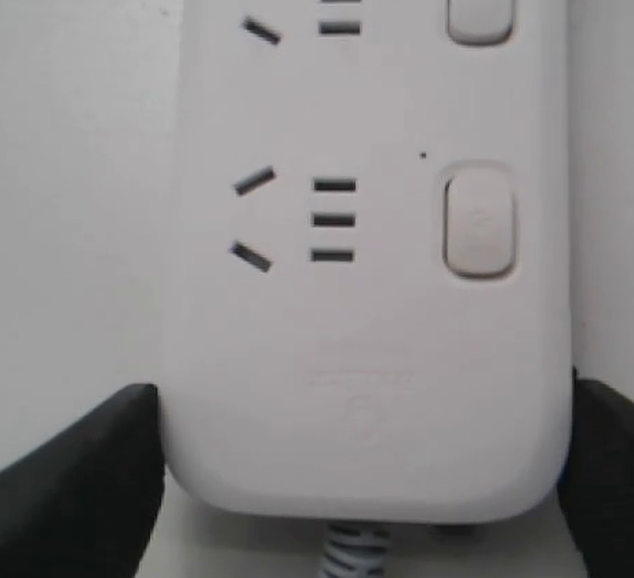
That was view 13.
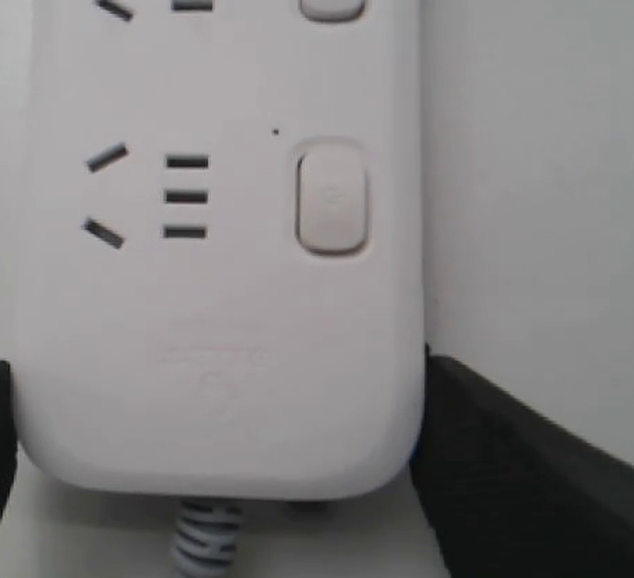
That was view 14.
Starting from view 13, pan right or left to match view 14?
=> right
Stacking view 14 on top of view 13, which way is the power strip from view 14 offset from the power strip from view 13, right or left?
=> left
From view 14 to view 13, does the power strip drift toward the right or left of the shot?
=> right
